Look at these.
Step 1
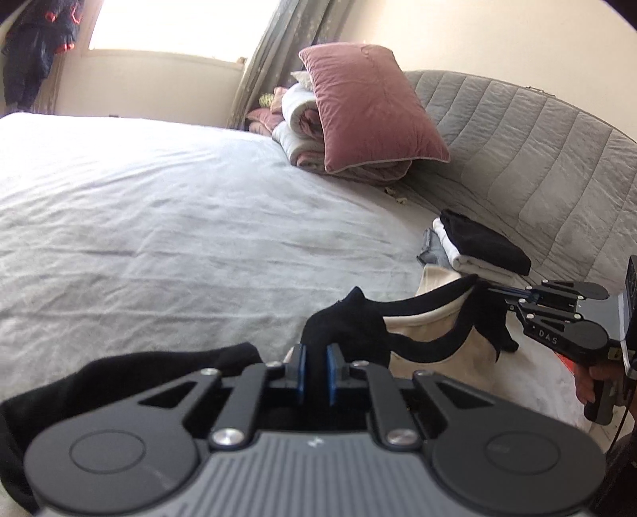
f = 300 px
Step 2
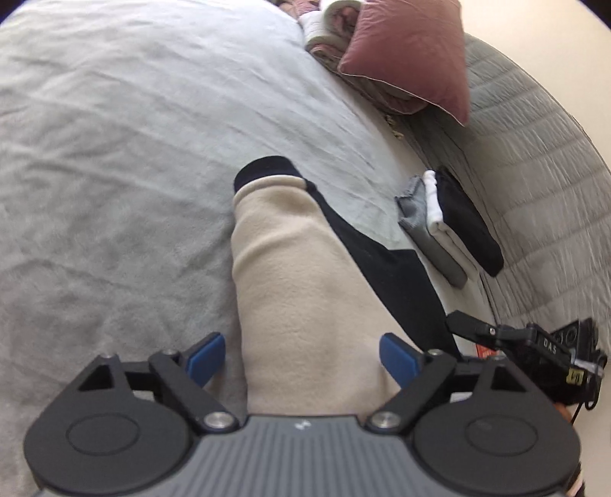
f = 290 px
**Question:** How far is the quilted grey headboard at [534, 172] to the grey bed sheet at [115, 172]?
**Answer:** about 101.6 cm

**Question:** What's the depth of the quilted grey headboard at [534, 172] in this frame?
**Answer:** about 63.9 cm

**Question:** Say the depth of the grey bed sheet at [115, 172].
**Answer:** about 14.0 cm

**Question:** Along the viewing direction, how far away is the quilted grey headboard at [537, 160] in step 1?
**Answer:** about 71.1 cm

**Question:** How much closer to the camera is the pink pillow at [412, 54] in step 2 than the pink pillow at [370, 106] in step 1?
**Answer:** 24.1 cm

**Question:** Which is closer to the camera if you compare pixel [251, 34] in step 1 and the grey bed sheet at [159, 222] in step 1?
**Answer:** the grey bed sheet at [159, 222] in step 1

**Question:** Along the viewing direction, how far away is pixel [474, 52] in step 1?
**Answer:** about 94.4 cm

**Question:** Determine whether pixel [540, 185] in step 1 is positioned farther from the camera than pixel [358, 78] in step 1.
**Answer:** no

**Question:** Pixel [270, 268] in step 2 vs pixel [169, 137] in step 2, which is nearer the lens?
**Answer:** pixel [270, 268] in step 2

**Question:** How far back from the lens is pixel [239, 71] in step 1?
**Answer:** about 194.3 cm

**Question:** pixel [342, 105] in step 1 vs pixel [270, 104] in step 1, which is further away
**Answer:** pixel [270, 104] in step 1

